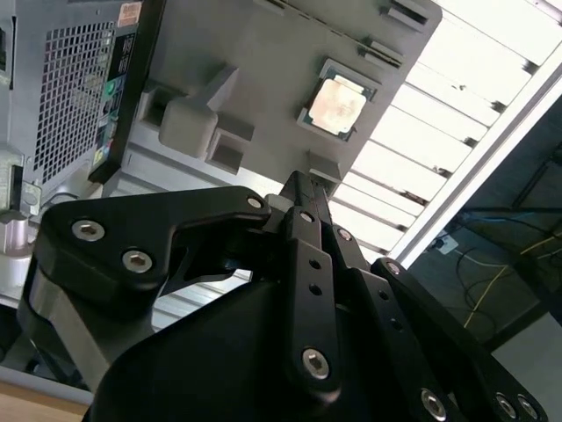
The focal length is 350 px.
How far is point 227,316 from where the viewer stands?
7.3 centimetres

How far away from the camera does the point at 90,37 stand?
9.02 inches

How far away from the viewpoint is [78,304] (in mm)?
68

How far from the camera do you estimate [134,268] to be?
0.069 metres

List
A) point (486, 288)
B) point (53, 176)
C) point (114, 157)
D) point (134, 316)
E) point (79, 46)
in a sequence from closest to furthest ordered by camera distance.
1. point (134, 316)
2. point (79, 46)
3. point (53, 176)
4. point (114, 157)
5. point (486, 288)

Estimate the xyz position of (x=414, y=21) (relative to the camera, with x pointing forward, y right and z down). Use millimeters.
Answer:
(271, 107, -148)

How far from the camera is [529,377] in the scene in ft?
5.069

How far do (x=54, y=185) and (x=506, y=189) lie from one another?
1.433 metres

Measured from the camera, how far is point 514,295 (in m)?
1.548

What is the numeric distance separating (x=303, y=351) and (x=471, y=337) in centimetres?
6.1

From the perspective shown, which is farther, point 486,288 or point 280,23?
point 486,288

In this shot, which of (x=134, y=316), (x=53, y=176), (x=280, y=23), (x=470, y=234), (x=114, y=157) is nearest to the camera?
(x=134, y=316)

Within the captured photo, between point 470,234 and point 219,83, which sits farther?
point 470,234

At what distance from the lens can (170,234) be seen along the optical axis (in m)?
0.083

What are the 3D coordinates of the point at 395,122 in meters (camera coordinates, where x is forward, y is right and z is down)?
(0.344, 0.115, -0.086)

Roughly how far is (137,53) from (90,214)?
28.1 cm

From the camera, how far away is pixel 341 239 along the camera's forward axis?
12.1 centimetres

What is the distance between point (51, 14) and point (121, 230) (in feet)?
0.559

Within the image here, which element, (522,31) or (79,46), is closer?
(79,46)

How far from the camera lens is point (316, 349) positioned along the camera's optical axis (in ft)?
0.215

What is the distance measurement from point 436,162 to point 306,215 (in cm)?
29.1

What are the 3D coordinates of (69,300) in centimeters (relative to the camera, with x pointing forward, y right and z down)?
(6.8, -4.2, 1.8)

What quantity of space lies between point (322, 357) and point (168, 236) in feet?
0.143
